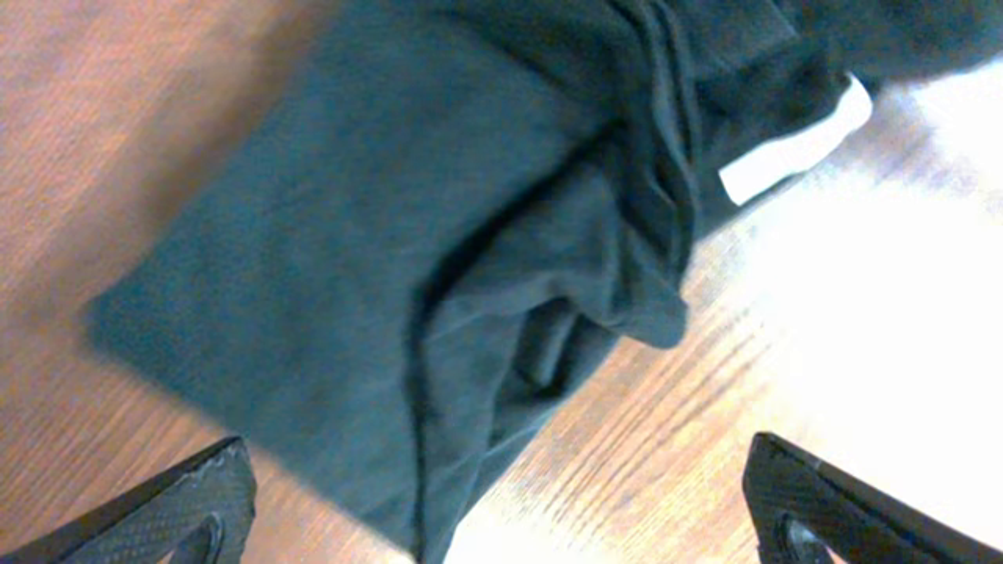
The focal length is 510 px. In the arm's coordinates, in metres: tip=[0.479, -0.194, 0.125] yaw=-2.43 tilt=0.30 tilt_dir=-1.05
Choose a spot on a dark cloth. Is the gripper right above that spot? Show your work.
Dark cloth: at (392, 289)
Going straight down, the gripper lands at: (484, 322)
Error right in the image: about -0.034 m
Error up in the image: about 0.016 m
Image right, in the arm's axes = (cos(yaw), sin(yaw)) = (cos(-2.43), sin(-2.43)) = (-0.757, -0.653)
Image up, in the arm's axes = (-sin(yaw), cos(yaw)) = (0.653, -0.757)
Move = error right * image right + error up * image up = -0.034 * (-0.757, -0.653) + 0.016 * (0.653, -0.757) = (0.036, 0.010) m
Target = tip + move = (0.479, -0.194) + (0.036, 0.010) = (0.515, -0.184) m
Distance to move = sqrt(0.036^2 + 0.010^2) = 0.037 m
Lined up (within 0.02 m)? 0.037 >= 0.02, so no
